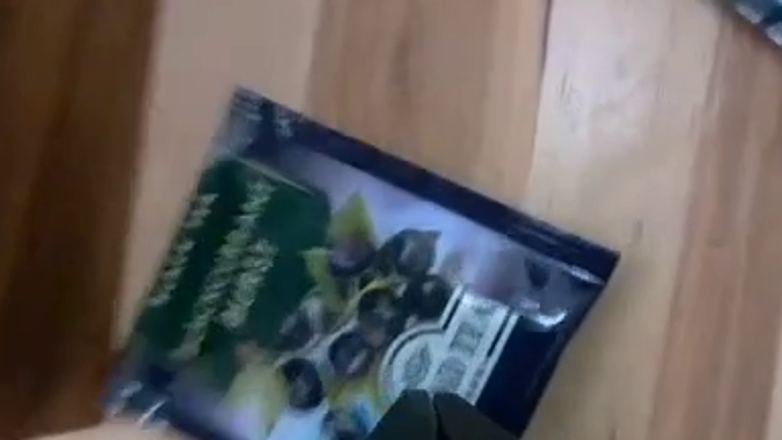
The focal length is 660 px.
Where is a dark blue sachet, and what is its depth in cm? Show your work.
Location: (359, 308)
Endpoints: (171, 247), (532, 407)
Size in the image = √((532 − 171)² + (407 − 247)²) = 395 px
Real size ≈ 7.5 cm
Depth = focal length × real size / size in the image = 660 × 7.5 / 395 = 12.5 cm
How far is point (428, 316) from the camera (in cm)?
11.7
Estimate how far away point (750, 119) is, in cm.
10.9
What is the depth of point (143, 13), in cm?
13.0
